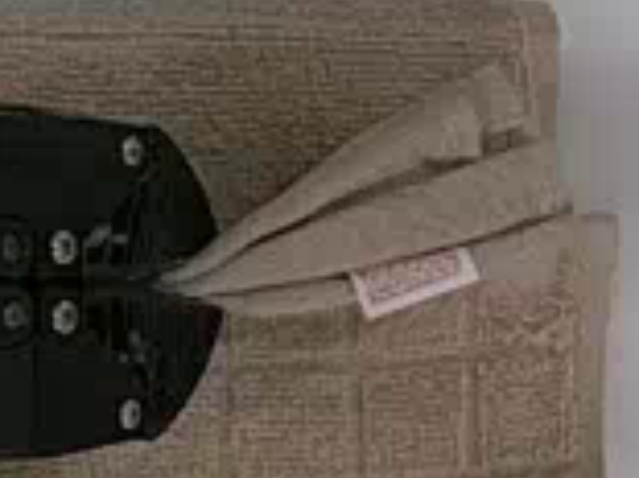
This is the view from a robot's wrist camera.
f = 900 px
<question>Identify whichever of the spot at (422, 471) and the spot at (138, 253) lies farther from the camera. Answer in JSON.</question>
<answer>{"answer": "spot at (422, 471)"}</answer>
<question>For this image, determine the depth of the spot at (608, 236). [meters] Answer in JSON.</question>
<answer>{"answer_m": 0.227}</answer>
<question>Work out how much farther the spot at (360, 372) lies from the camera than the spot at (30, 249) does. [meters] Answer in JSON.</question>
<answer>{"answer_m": 0.053}</answer>
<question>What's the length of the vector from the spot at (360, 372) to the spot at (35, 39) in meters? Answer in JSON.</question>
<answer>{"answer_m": 0.107}</answer>
